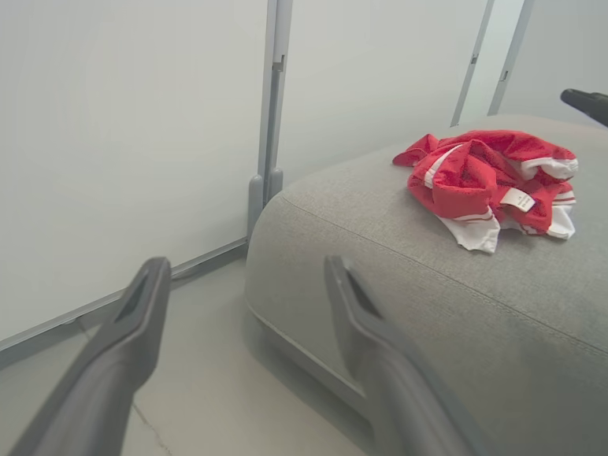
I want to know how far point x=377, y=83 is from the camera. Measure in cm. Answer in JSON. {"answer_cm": 121.1}
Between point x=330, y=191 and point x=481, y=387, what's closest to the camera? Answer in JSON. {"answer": "point x=481, y=387"}
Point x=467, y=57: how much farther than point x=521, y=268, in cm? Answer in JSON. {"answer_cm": 114.9}
